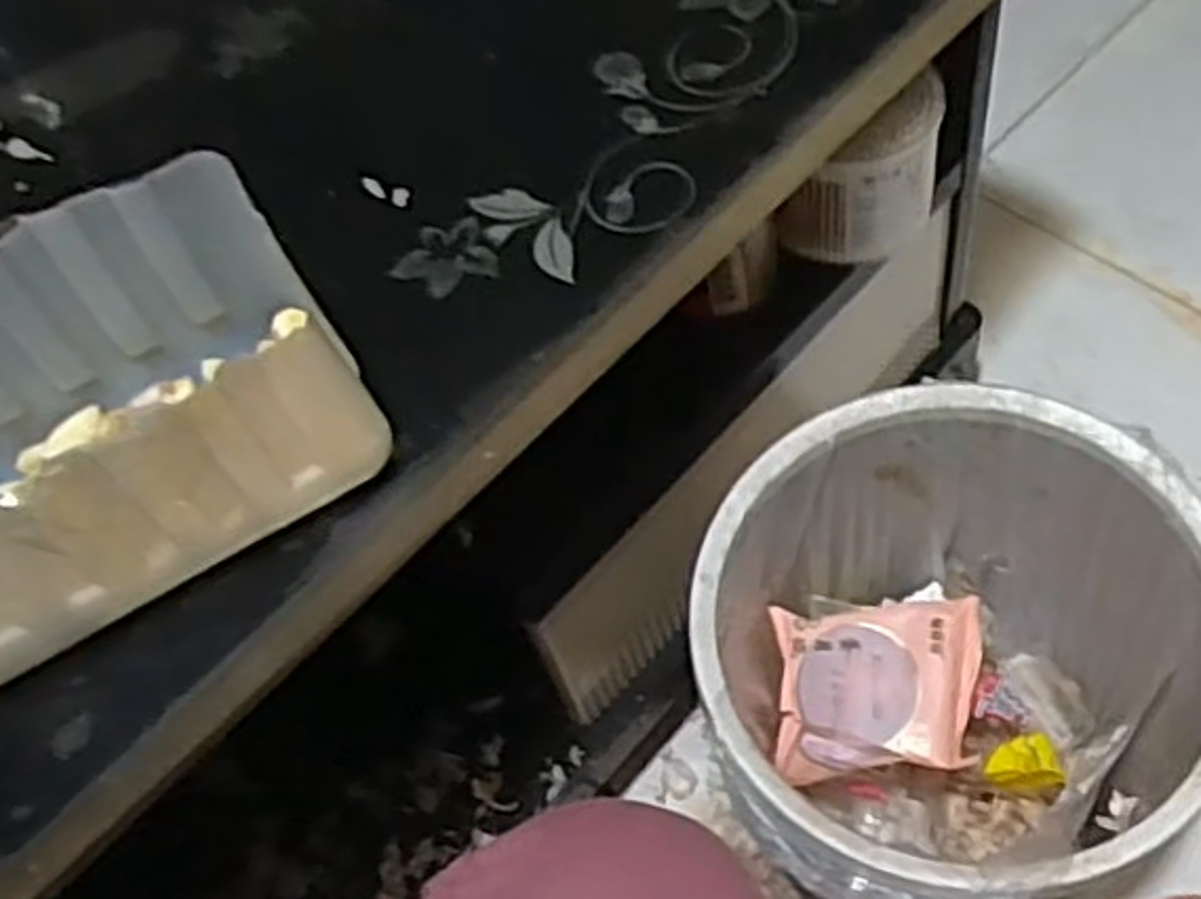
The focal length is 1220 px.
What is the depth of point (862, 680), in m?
0.61
